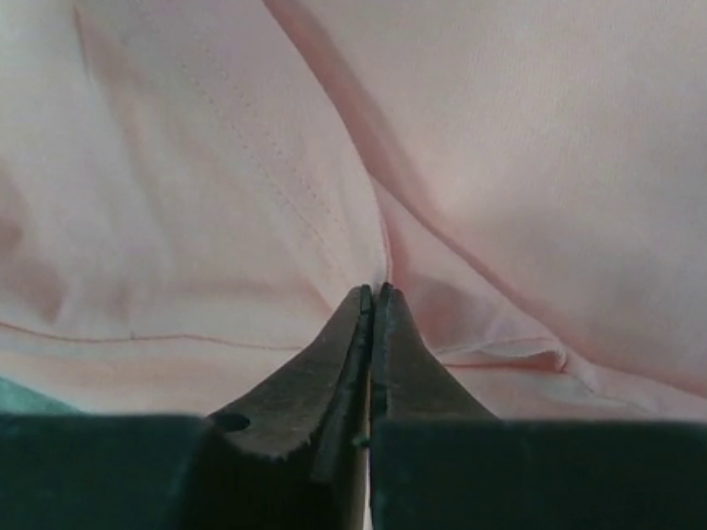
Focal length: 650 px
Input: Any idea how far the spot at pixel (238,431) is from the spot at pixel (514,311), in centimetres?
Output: 10
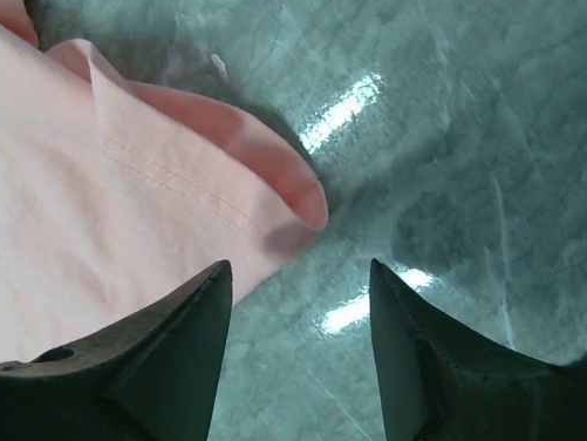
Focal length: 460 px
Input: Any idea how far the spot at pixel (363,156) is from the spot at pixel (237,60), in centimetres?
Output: 5
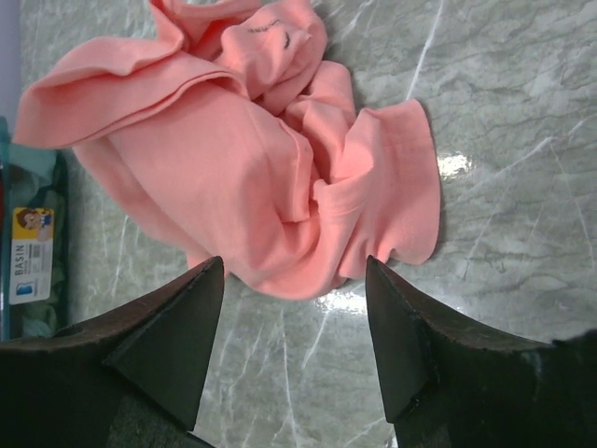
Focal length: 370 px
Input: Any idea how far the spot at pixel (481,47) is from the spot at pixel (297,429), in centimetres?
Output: 30
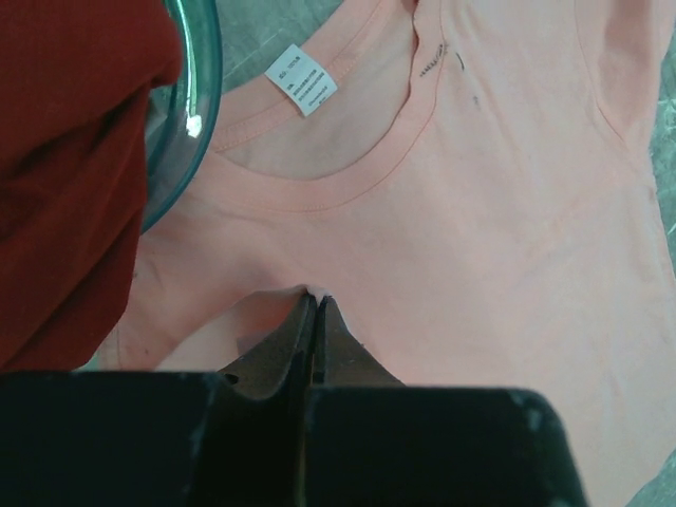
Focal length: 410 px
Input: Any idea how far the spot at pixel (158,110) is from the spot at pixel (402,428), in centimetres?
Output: 14
